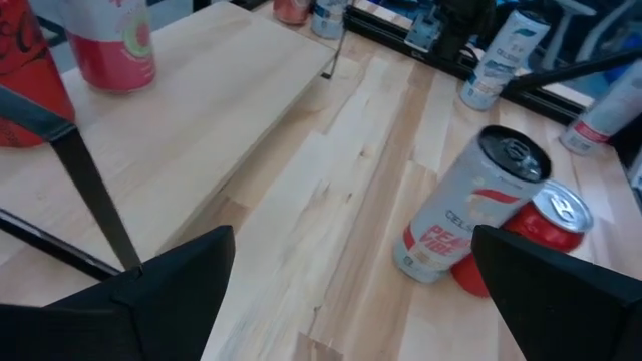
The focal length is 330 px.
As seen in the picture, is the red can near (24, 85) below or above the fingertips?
Above
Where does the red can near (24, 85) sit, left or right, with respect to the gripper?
Left
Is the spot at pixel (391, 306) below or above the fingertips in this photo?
Below
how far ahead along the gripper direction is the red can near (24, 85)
~132 millimeters
